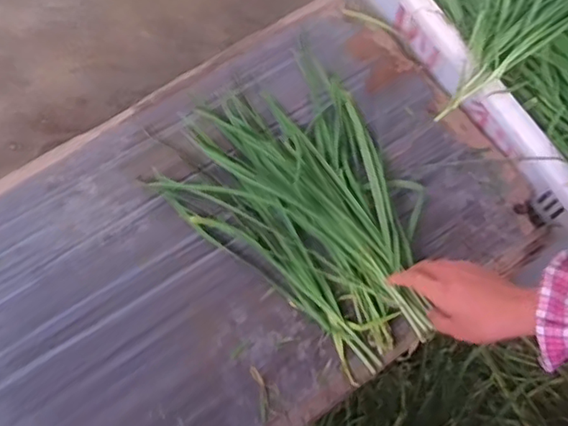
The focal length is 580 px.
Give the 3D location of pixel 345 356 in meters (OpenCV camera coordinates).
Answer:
(0.063, 0.147, 0.594)

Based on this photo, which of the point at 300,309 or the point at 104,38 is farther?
the point at 104,38

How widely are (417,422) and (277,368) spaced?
33.3 cm

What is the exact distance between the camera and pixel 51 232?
0.655 meters

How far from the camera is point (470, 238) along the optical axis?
25.14 inches

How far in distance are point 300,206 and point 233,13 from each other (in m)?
0.603

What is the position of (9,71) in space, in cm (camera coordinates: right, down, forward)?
(-51.1, -26.3, 107.6)

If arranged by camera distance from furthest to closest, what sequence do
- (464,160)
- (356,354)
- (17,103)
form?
(17,103)
(464,160)
(356,354)

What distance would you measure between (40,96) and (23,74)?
0.067m

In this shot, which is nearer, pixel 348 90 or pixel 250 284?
pixel 250 284

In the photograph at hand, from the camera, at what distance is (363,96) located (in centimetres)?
69.0

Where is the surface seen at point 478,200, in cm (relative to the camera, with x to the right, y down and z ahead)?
(22.2, -1.4, 66.0)

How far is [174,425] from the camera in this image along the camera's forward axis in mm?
574

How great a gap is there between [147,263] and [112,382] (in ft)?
0.426

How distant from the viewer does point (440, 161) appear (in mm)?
666

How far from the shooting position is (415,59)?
734 millimetres

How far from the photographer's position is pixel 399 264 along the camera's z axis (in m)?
0.603

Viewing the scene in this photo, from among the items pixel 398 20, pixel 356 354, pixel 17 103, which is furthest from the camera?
pixel 17 103

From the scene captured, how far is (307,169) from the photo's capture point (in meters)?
0.649

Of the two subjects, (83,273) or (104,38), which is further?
(104,38)

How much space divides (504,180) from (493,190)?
0.017 meters

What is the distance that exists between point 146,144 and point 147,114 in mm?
44

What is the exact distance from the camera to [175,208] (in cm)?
65.0
